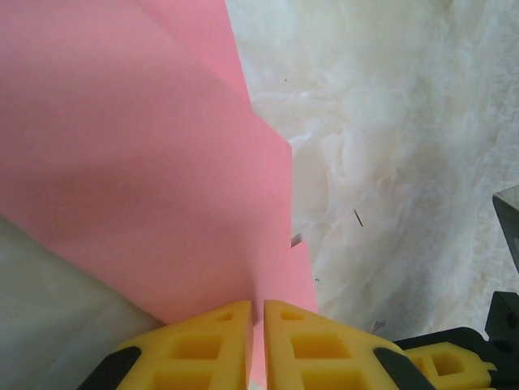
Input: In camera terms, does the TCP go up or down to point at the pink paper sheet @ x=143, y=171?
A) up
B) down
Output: A
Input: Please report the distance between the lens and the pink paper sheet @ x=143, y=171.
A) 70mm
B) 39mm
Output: A
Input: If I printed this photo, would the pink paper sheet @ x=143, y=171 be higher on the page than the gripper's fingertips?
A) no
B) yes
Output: B
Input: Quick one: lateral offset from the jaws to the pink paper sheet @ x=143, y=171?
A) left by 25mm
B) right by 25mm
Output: A
